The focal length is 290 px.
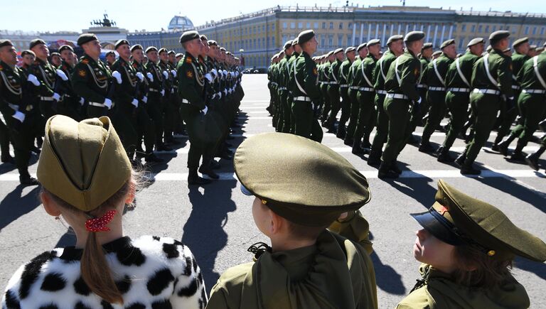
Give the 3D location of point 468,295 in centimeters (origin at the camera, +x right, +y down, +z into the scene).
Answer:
(77, 55, 115)

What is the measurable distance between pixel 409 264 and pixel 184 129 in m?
7.79

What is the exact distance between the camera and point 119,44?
5.71 m

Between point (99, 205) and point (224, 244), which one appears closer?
point (99, 205)

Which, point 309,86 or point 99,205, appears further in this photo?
point 309,86

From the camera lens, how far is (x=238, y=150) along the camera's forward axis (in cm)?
104

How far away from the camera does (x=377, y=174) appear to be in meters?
5.22

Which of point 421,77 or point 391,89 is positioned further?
point 421,77

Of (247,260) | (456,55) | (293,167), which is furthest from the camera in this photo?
(456,55)

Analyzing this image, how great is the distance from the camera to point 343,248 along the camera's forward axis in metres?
1.10

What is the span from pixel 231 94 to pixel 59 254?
797 cm

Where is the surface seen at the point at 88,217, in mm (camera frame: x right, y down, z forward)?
(-667, 229, 1061)

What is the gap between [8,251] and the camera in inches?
121

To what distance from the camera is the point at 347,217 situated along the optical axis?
1.62 m

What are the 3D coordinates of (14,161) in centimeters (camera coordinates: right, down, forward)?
(-530, 15, 602)

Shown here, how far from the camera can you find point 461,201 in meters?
1.21

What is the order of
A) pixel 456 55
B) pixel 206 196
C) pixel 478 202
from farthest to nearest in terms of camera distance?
pixel 456 55
pixel 206 196
pixel 478 202

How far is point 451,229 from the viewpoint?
1243 mm

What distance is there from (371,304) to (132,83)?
584 cm

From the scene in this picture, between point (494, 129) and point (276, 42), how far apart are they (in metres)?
67.0

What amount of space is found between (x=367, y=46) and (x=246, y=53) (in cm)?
7694

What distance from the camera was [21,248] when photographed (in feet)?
10.3

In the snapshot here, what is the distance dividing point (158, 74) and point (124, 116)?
2.56 meters
